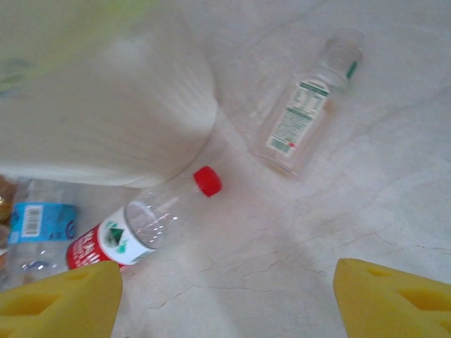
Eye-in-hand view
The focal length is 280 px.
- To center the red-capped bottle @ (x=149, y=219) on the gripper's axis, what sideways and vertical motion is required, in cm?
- 8.2 centimetres to the left / 11.0 centimetres down
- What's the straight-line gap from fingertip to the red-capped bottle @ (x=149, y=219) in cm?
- about 22.6 centimetres
